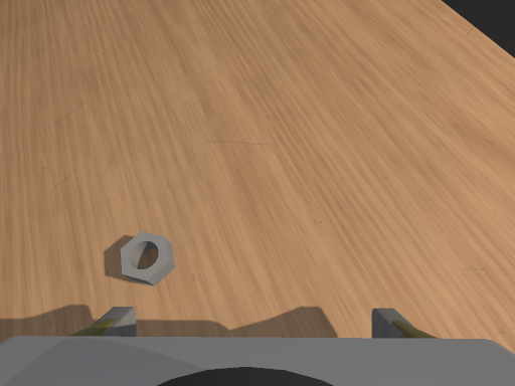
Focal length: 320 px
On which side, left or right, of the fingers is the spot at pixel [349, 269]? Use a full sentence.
With respect to the fingers, the spot at pixel [349, 269] is located on the right.
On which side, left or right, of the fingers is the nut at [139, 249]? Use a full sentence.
With respect to the fingers, the nut at [139, 249] is located on the left.
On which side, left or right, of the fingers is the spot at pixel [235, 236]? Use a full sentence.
With respect to the fingers, the spot at pixel [235, 236] is located on the left.
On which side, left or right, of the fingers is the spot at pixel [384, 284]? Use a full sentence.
With respect to the fingers, the spot at pixel [384, 284] is located on the right.
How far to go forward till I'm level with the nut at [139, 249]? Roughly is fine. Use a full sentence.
Along the gripper's pointing direction, the nut at [139, 249] lies ahead of the fingertips by 4 centimeters.
